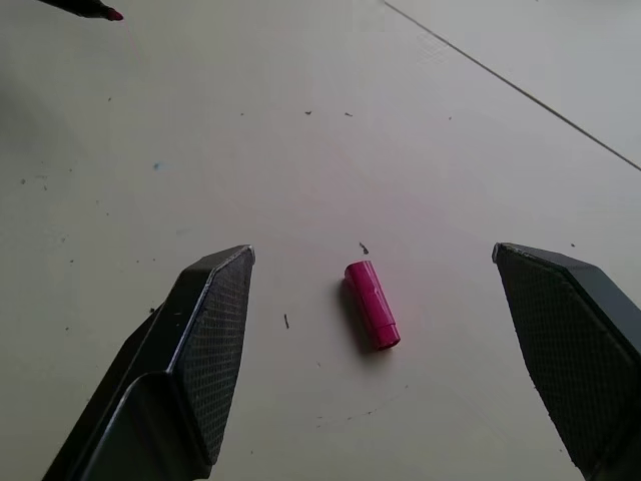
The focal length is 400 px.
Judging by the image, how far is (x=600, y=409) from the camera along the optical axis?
0.206 ft

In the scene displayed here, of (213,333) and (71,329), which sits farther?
(71,329)

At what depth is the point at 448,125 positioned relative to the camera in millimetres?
217

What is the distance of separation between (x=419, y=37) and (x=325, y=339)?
215mm

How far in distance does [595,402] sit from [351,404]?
80mm

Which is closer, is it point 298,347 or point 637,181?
point 298,347

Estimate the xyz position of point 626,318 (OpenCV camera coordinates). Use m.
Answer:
(0.050, 0.012, 0.062)

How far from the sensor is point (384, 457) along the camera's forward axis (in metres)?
0.12

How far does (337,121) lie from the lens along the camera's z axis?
212mm

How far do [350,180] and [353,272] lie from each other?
55mm

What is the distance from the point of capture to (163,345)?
0.06 m

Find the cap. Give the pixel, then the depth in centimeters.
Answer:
[371, 305], 14.5 centimeters

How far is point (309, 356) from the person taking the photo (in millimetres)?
140

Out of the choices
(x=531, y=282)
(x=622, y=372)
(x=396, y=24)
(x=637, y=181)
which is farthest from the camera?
(x=396, y=24)

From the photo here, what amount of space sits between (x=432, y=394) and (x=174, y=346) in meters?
0.10

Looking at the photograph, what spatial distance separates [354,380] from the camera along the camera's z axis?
0.448 feet

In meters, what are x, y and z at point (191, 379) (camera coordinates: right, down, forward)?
(-0.020, 0.022, 0.063)

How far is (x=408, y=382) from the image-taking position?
13.6 centimetres
